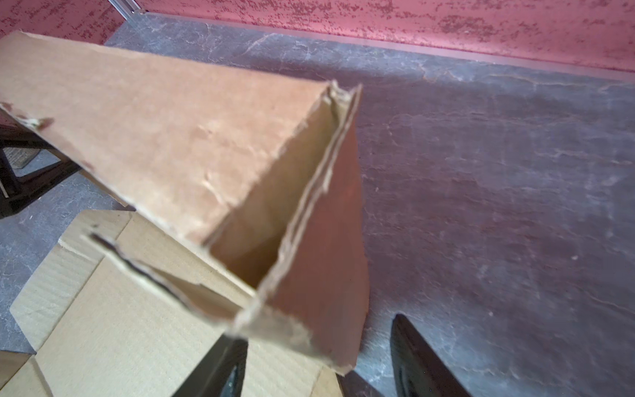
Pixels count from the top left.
1. How far back from the lens is the spot at [158, 174] (cm)? Digits only.
6
2. Quick one: the spot at [544, 184] nearer the lens than the spot at [363, 5]? True or false?
true
3. Pick the farther one: the spot at [34, 267] or the spot at [549, 249].
spot at [34, 267]
4. Which of the spot at [357, 370] and the spot at [184, 141] is the camera farther from?
spot at [357, 370]
5. The spot at [357, 370] is how far from the spot at [544, 184] (cm)? Digits only.
18
6. Based on this photo, what's the distance between the spot at [184, 141] and the spot at [549, 249] (cm)? Digits only.
22
7. Please give distance of the spot at [158, 174] from the spot at [363, 5]. Answer in cm. Digits only.
32
